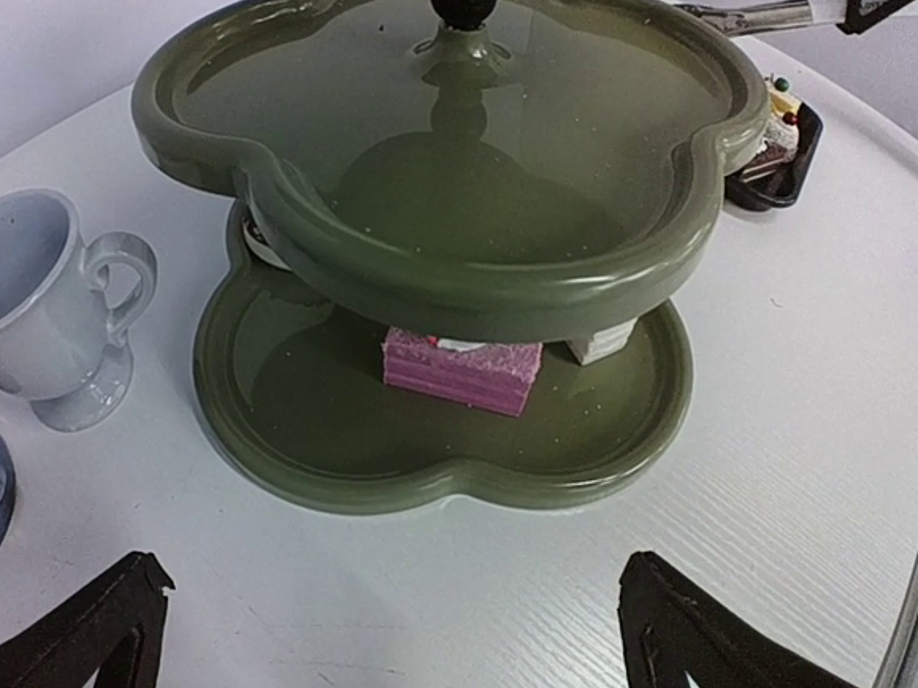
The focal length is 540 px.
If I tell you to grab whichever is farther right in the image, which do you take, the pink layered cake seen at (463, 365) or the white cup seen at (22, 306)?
the pink layered cake
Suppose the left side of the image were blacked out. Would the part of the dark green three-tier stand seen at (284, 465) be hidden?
yes
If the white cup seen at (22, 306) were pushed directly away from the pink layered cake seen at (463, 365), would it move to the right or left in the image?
left
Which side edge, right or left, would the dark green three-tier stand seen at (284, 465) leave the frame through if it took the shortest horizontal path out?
left
